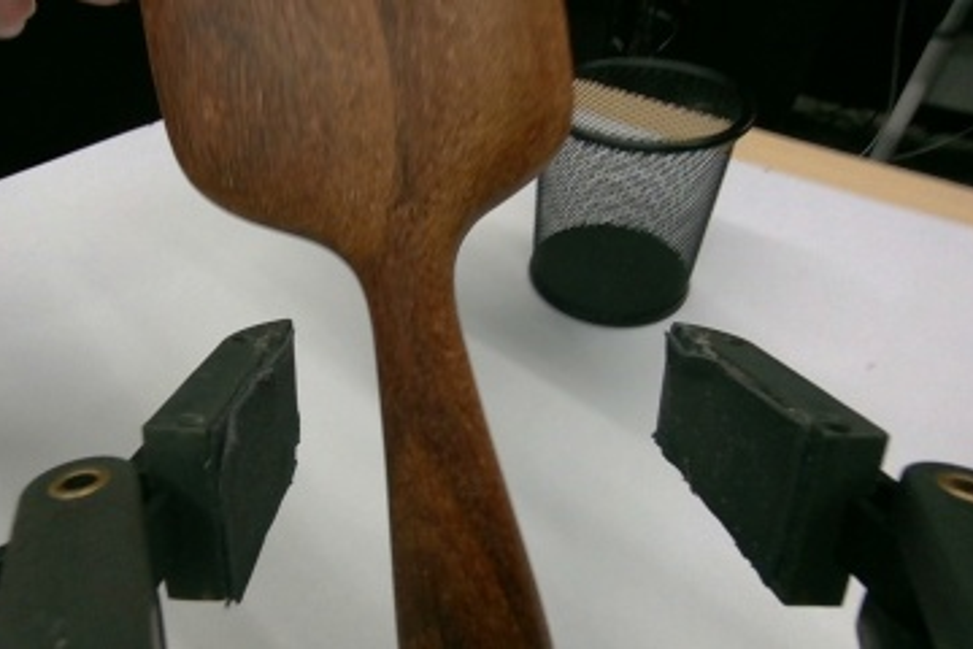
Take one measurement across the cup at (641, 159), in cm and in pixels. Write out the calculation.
Actual size ≈ 12.3 cm
Edges: (585, 317), (677, 62)
Size in pixels = √((677 - 585)² + (317 - 62)²) = 271 px
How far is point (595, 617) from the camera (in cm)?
18.8
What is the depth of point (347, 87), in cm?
11.2
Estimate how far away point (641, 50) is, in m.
1.876
